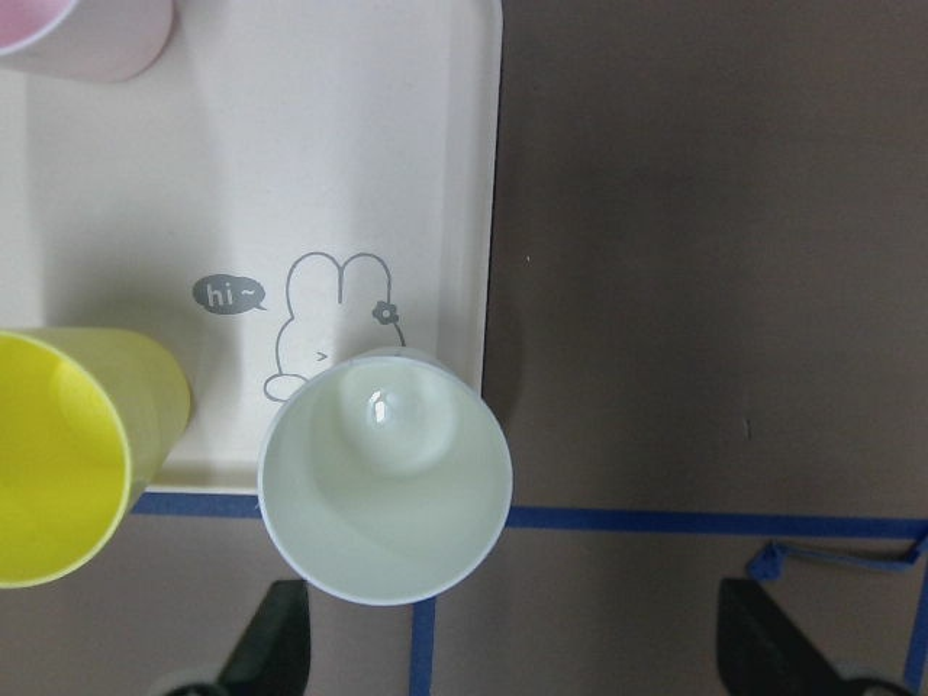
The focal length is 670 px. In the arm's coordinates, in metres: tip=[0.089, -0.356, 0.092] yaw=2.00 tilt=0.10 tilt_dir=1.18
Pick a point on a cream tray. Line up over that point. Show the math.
Cream tray: pixel (363, 173)
Spot straight below the gripper: (502, 528)
Offset right in the image ≈ -0.042 m
Offset up in the image ≈ 0.106 m
Image right, in the arm's axes = (cos(yaw), sin(yaw)) = (cos(2.00), sin(2.00)) = (-0.416, 0.909)
Image up, in the arm's axes = (-sin(yaw), cos(yaw)) = (-0.909, -0.416)
Move = offset right × image right + offset up × image up = -0.042 × (-0.416, 0.909) + 0.106 × (-0.909, -0.416) = (-0.079, -0.082) m
Target = tip + move = (0.089, -0.356) + (-0.079, -0.082) = (0.010, -0.438) m
Length of the move = √((-0.079)² + (-0.082)²) = 0.114 m
Lined up before the move (within 0.02 m)? 0.114 ≥ 0.02, so no
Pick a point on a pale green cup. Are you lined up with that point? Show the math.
Pale green cup: pixel (384, 486)
Spot straight below the gripper: (502, 528)
Offset right in the image ≈ -0.037 m
Offset up in the image ≈ -0.005 m, ignoring height (the point only appears above the landing spot because of the viewpoint)
Image right, in the arm's axes = (cos(yaw), sin(yaw)) = (cos(2.00), sin(2.00)) = (-0.416, 0.909)
Image up, in the arm's axes = (-sin(yaw), cos(yaw)) = (-0.909, -0.416)
Move = offset right × image right + offset up × image up = -0.037 × (-0.416, 0.909) + (-0.005) × (-0.909, -0.416) = (0.020, -0.032) m
Target = tip + move = (0.089, -0.356) + (0.020, -0.032) = (0.109, -0.388) m
Length of the move = √(0.020² + (-0.032)²) = 0.038 m
Lined up (within 0.02 m)? 0.038 ≥ 0.02, so no
